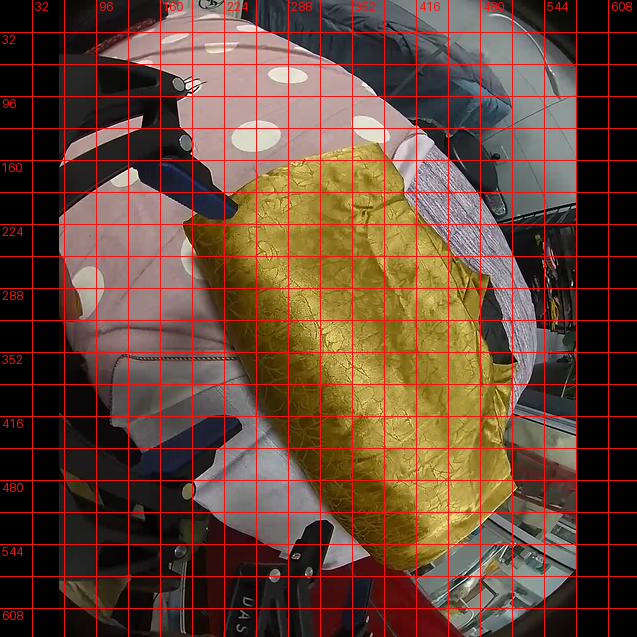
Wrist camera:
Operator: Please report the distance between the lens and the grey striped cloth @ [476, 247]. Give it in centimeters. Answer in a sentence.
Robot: The camera is 33.3 cm from the grey striped cloth @ [476, 247].
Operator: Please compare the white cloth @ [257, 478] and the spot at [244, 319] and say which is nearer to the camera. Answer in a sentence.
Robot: The spot at [244, 319] is nearer the lens.
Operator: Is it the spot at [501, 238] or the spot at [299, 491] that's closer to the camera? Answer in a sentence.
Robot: The spot at [299, 491] is closer.
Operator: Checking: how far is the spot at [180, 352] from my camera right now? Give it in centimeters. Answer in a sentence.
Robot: I'd say 25.7 cm.
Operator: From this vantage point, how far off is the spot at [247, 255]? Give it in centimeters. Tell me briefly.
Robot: Maybe 18.4 cm.
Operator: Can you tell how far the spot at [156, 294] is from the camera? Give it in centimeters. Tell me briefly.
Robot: Maybe 25.2 cm.
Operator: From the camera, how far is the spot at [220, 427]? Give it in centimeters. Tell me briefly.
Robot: Somewhere near 10.0 cm.
